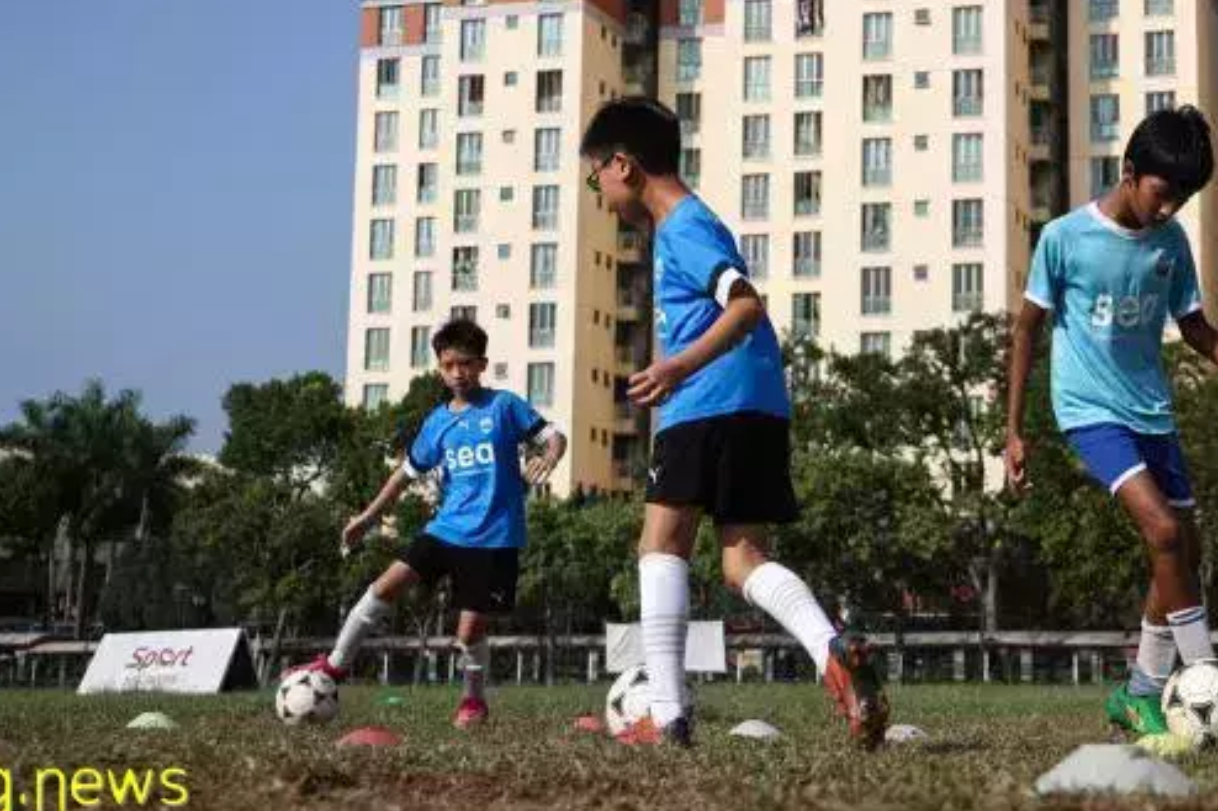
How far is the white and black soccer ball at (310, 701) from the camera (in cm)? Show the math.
Edges: (274, 697), (338, 697)
Real size ≈ 31.1 cm
Size in pixels = 338 - 274 = 64 px
Focal length ≈ 2160 px
Depth = focal length · real size / size in pixels = 2160 · 31.1 / 64 = 1049.6 cm
